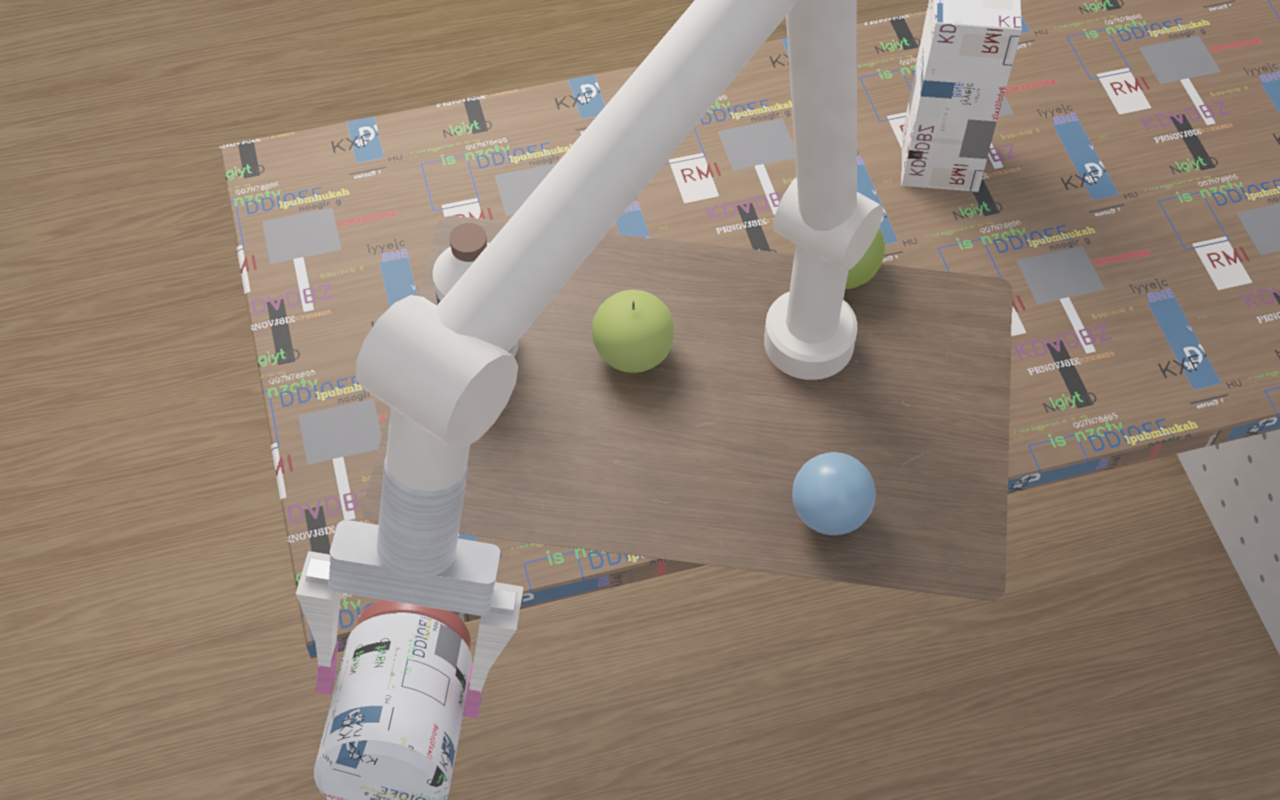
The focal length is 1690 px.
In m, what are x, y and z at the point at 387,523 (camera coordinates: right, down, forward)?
(-0.147, 0.072, 0.979)

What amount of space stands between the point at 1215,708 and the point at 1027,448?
91.7cm

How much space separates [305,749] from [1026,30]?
1.228m

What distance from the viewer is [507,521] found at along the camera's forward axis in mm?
1386

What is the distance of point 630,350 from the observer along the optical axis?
1420mm

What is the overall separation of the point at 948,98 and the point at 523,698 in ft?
3.395

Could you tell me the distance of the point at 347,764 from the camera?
41.56 inches

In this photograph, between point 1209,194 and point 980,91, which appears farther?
point 1209,194

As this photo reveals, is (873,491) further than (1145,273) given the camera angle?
No

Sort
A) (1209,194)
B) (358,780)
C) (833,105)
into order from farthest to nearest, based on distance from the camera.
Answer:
(1209,194), (833,105), (358,780)

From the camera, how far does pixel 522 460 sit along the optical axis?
1.418 meters

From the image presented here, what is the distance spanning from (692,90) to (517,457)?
1.758ft

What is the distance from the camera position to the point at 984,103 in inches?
58.34

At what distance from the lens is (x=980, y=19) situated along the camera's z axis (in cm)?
141.0

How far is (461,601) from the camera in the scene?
1.020 meters

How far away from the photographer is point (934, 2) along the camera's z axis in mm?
1430

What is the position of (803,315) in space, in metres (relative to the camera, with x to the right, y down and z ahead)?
(0.137, -0.071, 1.413)
